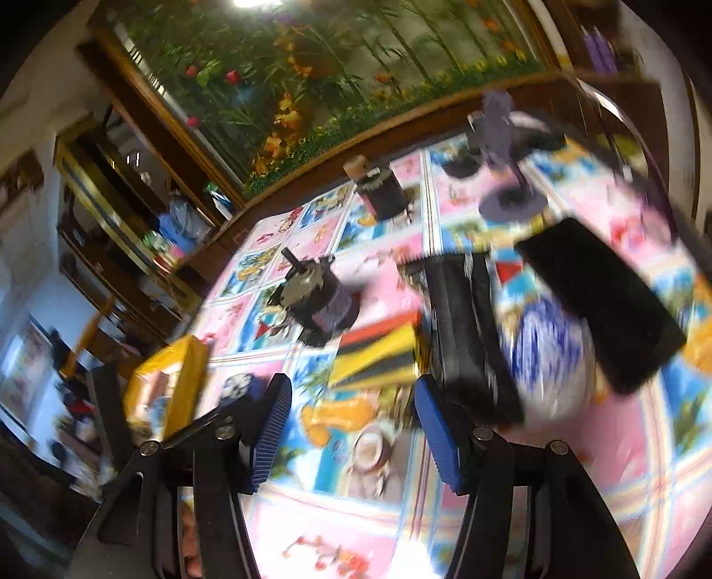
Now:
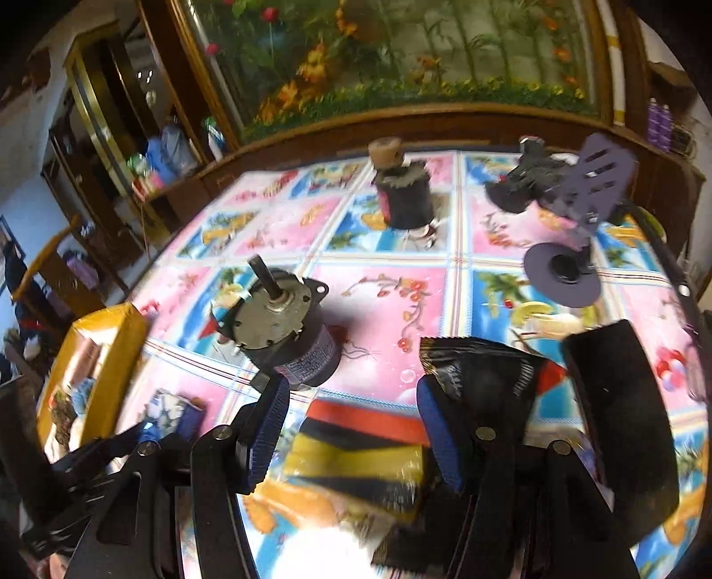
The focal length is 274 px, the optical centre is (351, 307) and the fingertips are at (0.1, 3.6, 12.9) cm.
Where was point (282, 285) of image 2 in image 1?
[307, 267]
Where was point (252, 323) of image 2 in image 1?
[291, 294]
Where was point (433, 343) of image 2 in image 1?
[407, 265]
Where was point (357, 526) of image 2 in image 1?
[390, 412]
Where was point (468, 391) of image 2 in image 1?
[435, 283]
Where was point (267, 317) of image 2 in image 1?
[301, 287]
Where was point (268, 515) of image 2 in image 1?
[325, 431]
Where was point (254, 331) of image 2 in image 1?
[293, 297]
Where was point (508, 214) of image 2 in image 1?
[463, 179]
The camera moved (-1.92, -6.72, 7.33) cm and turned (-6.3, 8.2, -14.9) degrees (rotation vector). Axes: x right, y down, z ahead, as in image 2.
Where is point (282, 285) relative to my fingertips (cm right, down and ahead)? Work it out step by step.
In image 1: (307, 267)
Lens distortion: small
With the camera's turn undone = (307, 267) rotated by (6.3, -8.2, 14.9) degrees = (281, 218)
Parallax in y = 218 - 285 = -67 px
Pixels from centre = 218 - 307 = -89 px
Depth = (focal length * move down - pixels from centre * move ahead) / parallax = (274 * (-6.72) - (-89) * 7.33) / (-67) = (-1841.28 - (-652.37)) / (-67) = -1188.91 / (-67) = 17.7 cm
Right of the camera = (x - centre x) * depth / focal length = (282 - 351) * 17.7 / 274 = -4.5 cm
Down from the camera = (y - centre y) * depth / focal length = (285 - 307) * 17.7 / 274 = -1.4 cm
From the fingertips = (right, down, depth) - fingertips = (-4.5, -1.4, 17.7) - (0.1, 3.6, 12.9) = (-4.6, -5.0, 4.8) cm
Between the fingers? no
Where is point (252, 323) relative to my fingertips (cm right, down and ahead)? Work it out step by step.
In image 1: (291, 294)
Lens distortion: small
With the camera's turn undone = (291, 294) rotated by (6.3, -8.2, 14.9) degrees = (257, 241)
Parallax in y = 241 - 323 = -82 px
Pixels from centre = 241 - 307 = -66 px
Depth = (focal length * move down - pixels from centre * move ahead) / parallax = (274 * (-6.72) - (-66) * 7.33) / (-82) = (-1841.28 - (-483.78)) / (-82) = -1357.5 / (-82) = 16.6 cm
Right of the camera ≈ -6.3 cm
Down from the camera ≈ 1.0 cm
From the fingertips = (right, down, depth) - fingertips = (-6.3, 1.0, 16.6) - (0.1, 3.6, 12.9) = (-6.4, -2.6, 3.7) cm
Between the fingers? no
